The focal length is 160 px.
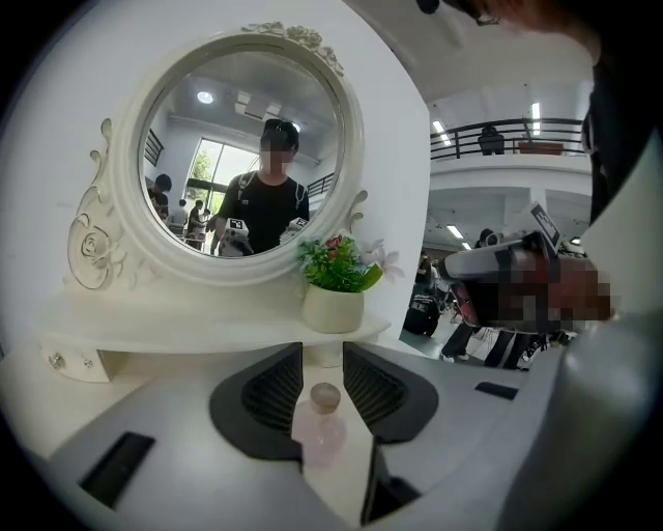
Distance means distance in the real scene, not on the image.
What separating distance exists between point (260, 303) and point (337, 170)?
36.5 centimetres

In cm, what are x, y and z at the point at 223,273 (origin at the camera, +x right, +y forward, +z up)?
(-19.2, 24.9, -1.4)

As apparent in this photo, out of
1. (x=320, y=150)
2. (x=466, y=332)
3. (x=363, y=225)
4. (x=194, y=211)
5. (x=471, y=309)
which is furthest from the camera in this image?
(x=466, y=332)

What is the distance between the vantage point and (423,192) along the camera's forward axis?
67.5cm

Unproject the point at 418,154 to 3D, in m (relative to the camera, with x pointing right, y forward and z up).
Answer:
(0.417, 0.595, 0.531)

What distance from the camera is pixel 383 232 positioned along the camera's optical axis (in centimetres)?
50.3

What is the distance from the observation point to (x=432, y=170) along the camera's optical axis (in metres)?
2.300

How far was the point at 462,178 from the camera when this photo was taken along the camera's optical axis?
6.383ft

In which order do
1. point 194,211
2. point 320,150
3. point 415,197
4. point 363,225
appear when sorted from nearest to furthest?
point 194,211
point 320,150
point 363,225
point 415,197

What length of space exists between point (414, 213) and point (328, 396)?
738mm

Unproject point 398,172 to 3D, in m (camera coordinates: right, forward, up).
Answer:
(0.253, 0.506, 0.345)

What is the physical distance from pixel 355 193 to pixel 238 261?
0.314 metres

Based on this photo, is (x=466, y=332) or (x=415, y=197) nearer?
(x=415, y=197)

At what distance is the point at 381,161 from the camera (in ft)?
1.435

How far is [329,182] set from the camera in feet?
1.195

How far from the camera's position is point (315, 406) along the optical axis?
0.118m

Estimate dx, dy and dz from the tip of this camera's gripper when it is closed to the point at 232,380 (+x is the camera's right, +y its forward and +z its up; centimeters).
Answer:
(-5.1, -5.6, 0.2)

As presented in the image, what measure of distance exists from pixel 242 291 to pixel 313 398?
232mm

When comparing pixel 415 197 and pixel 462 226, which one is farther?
pixel 462 226

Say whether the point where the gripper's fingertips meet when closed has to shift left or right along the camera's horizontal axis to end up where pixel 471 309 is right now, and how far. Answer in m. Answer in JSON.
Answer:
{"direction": "right", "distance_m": 0.169}

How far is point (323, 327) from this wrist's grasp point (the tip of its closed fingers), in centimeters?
17.3

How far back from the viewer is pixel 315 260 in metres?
0.278

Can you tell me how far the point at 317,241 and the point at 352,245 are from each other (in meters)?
0.076

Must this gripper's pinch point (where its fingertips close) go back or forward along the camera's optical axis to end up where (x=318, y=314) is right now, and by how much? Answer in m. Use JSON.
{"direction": "forward", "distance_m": 0.165}

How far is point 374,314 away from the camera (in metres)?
0.568

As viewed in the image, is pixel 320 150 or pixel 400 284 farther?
pixel 400 284

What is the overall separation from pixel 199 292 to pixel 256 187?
0.234m
